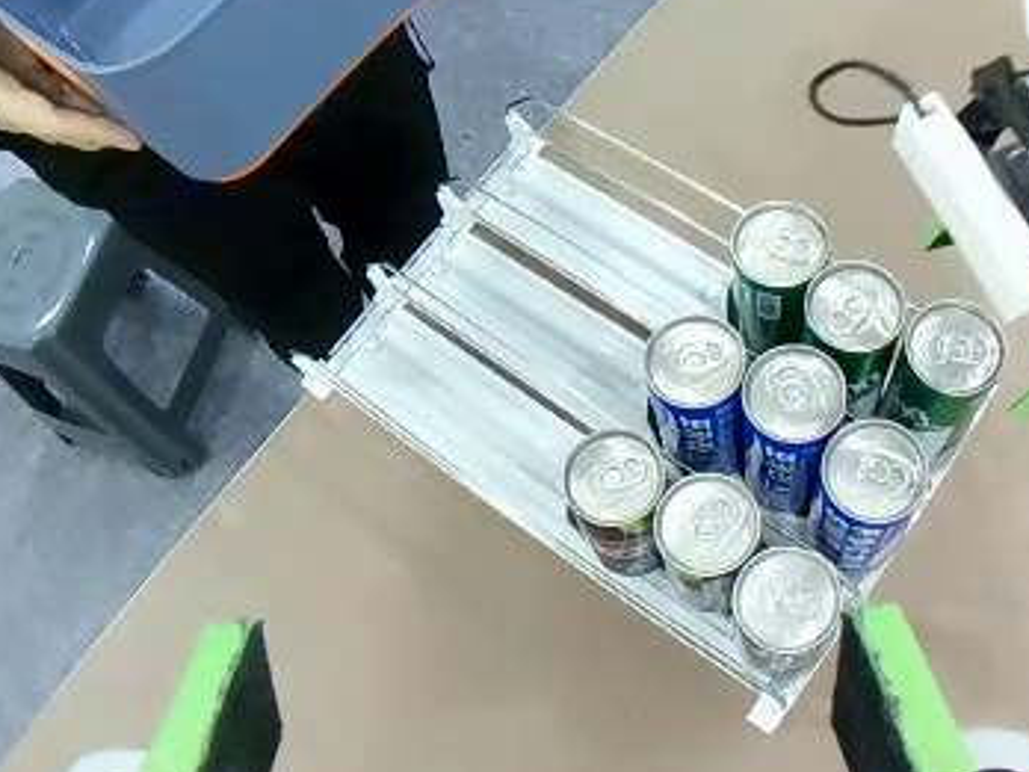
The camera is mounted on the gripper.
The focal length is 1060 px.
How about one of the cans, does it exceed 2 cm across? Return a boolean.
True
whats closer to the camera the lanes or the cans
The cans.
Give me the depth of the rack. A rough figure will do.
71 cm.
